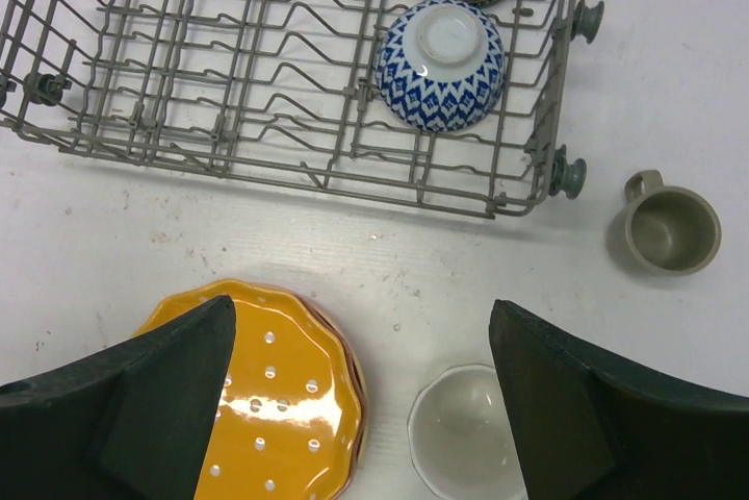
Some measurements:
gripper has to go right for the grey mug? yes
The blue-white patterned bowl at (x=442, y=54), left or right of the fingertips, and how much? right: 6.0 cm
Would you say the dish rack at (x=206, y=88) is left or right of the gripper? left
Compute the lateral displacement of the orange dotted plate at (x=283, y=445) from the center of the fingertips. left: 6.2 cm
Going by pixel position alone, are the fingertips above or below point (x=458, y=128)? below
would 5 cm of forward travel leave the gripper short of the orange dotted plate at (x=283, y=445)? no
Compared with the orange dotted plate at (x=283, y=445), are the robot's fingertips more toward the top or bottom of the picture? top
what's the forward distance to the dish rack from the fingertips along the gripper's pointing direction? ~31.8 cm
